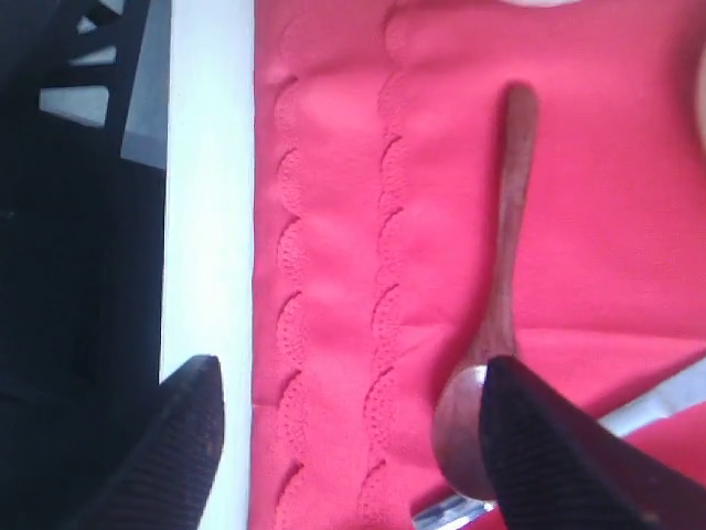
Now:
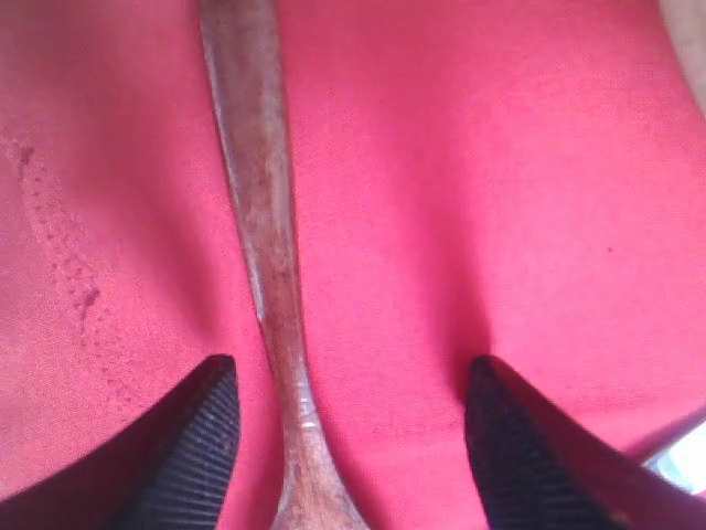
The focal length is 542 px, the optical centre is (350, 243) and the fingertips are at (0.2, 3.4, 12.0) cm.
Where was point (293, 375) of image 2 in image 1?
[508, 263]
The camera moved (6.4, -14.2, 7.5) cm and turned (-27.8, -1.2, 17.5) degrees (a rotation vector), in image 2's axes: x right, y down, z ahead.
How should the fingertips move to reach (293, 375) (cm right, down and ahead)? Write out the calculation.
Same point in image 1: (508, 263)
Lens distortion: small
Without the rotation = (508, 263) rotated by (27.8, 1.2, -17.5) degrees = (497, -75)
Shift in y = -75 - 375 = -450 px
Pixels from centre = -75 - 243 = -318 px
Depth = (focal length · move down - pixels from centre · move ahead) / shift = (542 · (-14.2) - (-318) · 7.5) / (-450) = (-7696.4 - (-2385)) / (-450) = -5311.4 / (-450) = 11.8 cm
Right of the camera = (x - centre x) · depth / focal length = (293 - 350) · 11.8 / 542 = -1.2 cm
Down from the camera = (y - centre y) · depth / focal length = (375 - 243) · 11.8 / 542 = 2.9 cm
From the fingertips = (right, down, depth) - fingertips = (-1.2, 2.9, 11.8) - (0.2, 3.4, 12.0) = (-1.4, -0.5, -0.2) cm
Would the fingertips close on that exact spot? yes
